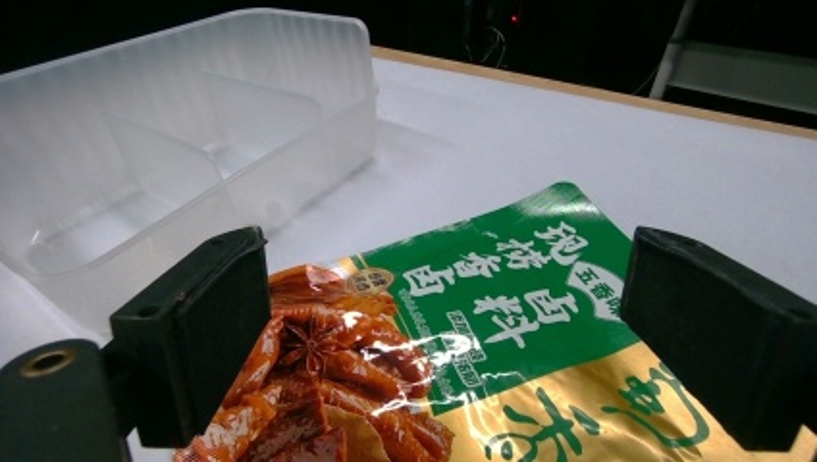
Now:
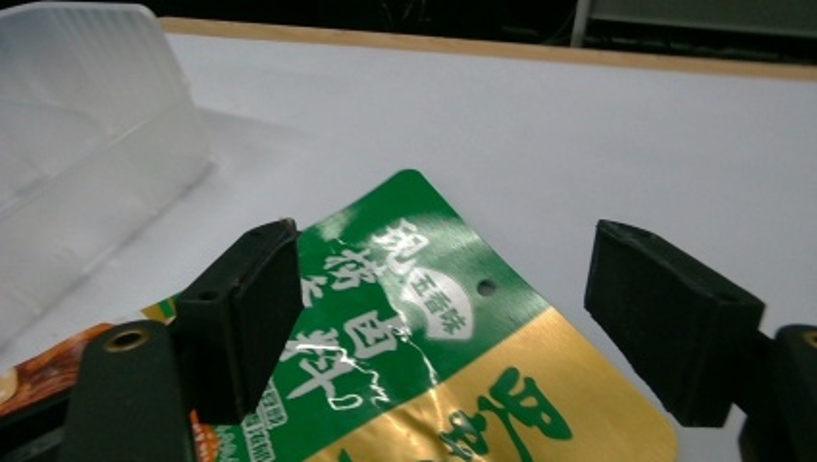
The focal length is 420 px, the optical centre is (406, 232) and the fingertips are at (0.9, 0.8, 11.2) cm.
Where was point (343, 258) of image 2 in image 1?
[511, 245]
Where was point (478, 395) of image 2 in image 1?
[649, 367]
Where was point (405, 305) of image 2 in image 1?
[572, 289]
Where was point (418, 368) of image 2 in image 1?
[592, 338]
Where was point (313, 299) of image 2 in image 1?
[492, 272]
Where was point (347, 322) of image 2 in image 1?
[526, 294]
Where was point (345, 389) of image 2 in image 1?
[533, 343]
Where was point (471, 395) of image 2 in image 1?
[642, 366]
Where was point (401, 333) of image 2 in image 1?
[572, 310]
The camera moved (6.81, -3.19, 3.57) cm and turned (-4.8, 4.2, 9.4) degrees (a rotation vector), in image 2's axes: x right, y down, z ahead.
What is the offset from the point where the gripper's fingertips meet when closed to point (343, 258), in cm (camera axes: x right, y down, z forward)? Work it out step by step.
In image 1: (511, 245)
Lens distortion: small
With the camera's turn undone = (511, 245) rotated by (4.8, -4.2, -9.4) degrees = (477, 195)
Disparity in x = 477 - 343 = 134 px
Pixels from centre = 477 - 406 = 71 px
Depth = (focal length · move right - pixels from centre · move ahead) / disparity = (420 · 6.81 - 71 · 3.57) / 134 = (2860.2 - 253.47) / 134 = 2606.73 / 134 = 19.5 cm
Right of the camera = (x - centre x) · depth / focal length = (343 - 406) · 19.5 / 420 = -2.9 cm
Down from the camera = (y - centre y) · depth / focal length = (258 - 232) · 19.5 / 420 = 1.2 cm
Offset = (right, down, depth) - fingertips = (-2.9, 1.2, 19.5) - (0.9, 0.8, 11.2) = (-3.8, 0.4, 8.3) cm
Would closing now pinch that exact spot? no
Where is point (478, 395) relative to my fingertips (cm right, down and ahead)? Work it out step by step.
In image 1: (649, 367)
Lens distortion: small
With the camera's turn undone = (649, 367) rotated by (4.8, -4.2, -9.4) degrees = (620, 289)
Disparity in x = 620 - 478 = 142 px
Pixels from centre = 620 - 406 = 214 px
Depth = (focal length · move right - pixels from centre · move ahead) / disparity = (420 · 6.81 - 214 · 3.57) / 142 = (2860.2 - 763.98) / 142 = 2096.22 / 142 = 14.8 cm
Right of the camera = (x - centre x) · depth / focal length = (478 - 406) · 14.8 / 420 = 2.5 cm
Down from the camera = (y - centre y) · depth / focal length = (395 - 232) · 14.8 / 420 = 5.7 cm
Offset = (right, down, depth) - fingertips = (2.5, 5.7, 14.8) - (0.9, 0.8, 11.2) = (1.6, 4.9, 3.6) cm
Would closing now pinch that exact spot? no
